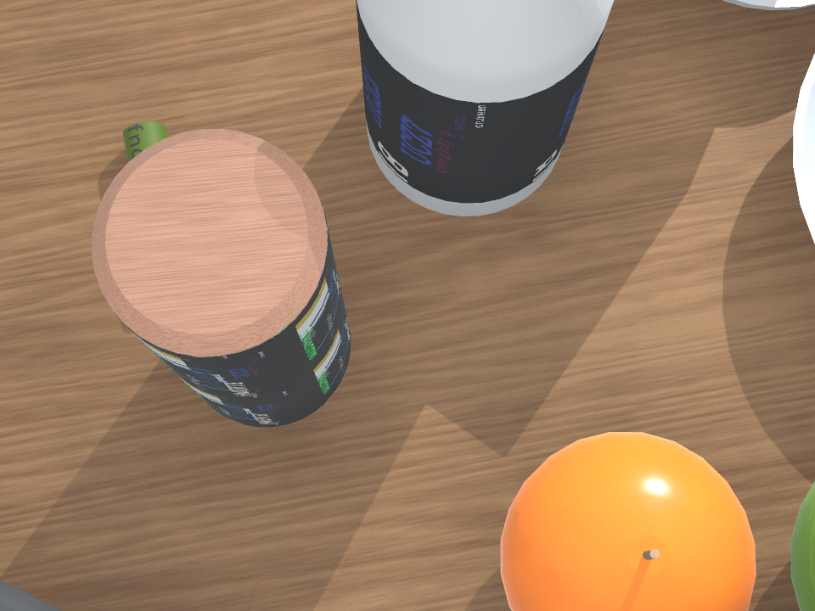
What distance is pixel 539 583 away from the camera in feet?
1.137

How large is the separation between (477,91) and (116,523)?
0.183 m

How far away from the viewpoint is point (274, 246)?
28.5cm

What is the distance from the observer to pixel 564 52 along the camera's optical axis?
311mm

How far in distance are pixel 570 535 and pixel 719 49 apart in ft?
0.616

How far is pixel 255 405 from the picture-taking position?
1.176 ft

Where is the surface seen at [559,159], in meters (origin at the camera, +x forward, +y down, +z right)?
(0.431, -0.049, 0.051)

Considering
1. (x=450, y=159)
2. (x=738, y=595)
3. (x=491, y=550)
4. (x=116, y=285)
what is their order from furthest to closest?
(x=491, y=550) > (x=450, y=159) > (x=738, y=595) > (x=116, y=285)

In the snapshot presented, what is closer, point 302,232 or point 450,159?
point 302,232

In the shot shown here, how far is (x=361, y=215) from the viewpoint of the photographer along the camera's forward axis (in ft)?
1.398

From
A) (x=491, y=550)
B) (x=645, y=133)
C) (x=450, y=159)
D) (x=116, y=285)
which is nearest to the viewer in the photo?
(x=116, y=285)

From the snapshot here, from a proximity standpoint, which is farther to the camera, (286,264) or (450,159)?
(450,159)

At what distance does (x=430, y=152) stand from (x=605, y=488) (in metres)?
0.107

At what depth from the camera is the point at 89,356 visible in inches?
16.37

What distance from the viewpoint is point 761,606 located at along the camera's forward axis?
399 mm

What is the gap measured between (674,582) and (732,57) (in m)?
0.192

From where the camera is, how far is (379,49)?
329 mm

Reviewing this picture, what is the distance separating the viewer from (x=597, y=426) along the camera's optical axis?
411 mm

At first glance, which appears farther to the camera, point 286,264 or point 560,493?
point 560,493

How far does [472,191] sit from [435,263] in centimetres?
3.4

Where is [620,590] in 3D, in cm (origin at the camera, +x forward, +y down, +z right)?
(33.6, 7.4, 5.5)

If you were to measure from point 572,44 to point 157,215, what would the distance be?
10.8 cm

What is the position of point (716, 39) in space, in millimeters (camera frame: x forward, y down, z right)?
(440, -91, 105)
